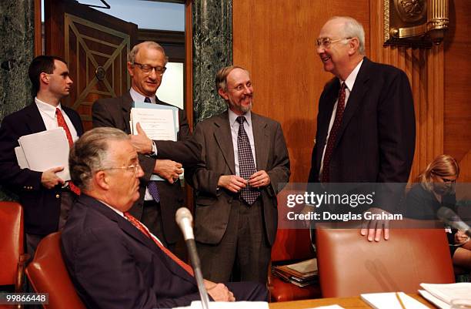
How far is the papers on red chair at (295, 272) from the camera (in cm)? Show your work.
Endpoints: (272, 273), (317, 264)
Physical size ≈ 25.0 cm
Size in the image = √((317 - 272)² + (273 - 264)²) = 46 px
Focal length ≈ 470 px
Depth = focal length × physical size / size in the image = 470 × 25.0 / 46 = 255.4 cm
